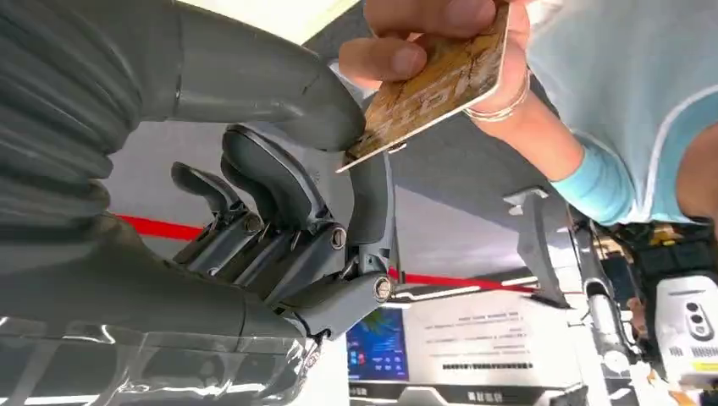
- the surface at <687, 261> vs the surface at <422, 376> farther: The surface at <422, 376>
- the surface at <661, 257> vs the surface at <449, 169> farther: The surface at <449, 169>
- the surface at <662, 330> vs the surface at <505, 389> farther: The surface at <505, 389>
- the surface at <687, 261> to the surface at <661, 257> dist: 0.06 meters
